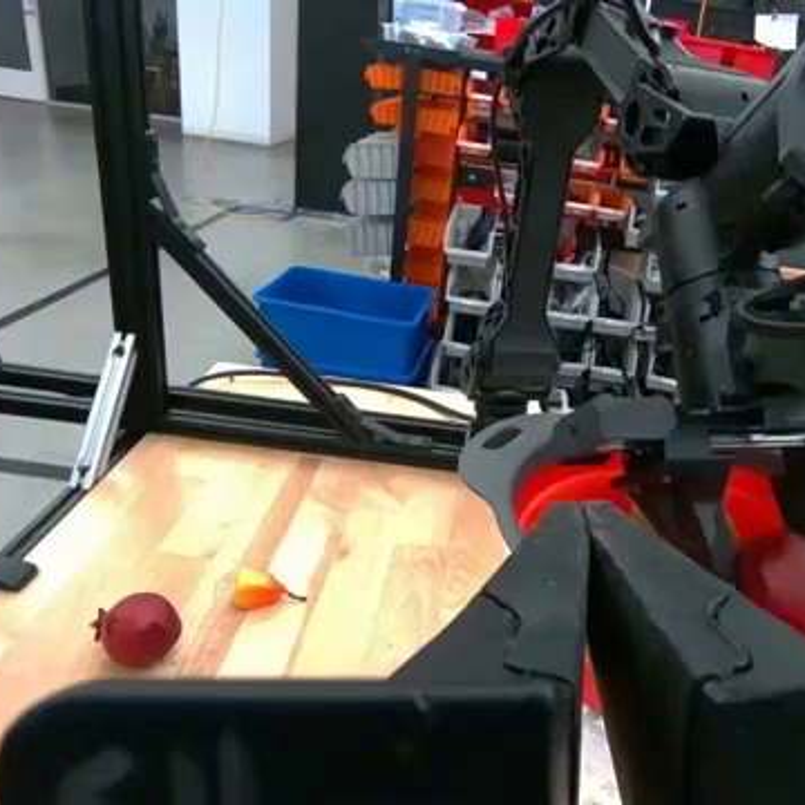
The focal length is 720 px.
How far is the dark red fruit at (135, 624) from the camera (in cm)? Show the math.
Actual size ≈ 4.6 cm
Endpoints: (123, 601), (156, 662)
Size in the image = sqrt((156 - 123)^2 + (662 - 601)^2) = 69 px
Depth = focal length * actual size / size in the image = 720 * 4.6 / 69 = 48.0 cm
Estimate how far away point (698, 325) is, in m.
0.330
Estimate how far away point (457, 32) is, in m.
2.652
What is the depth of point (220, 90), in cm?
528.4
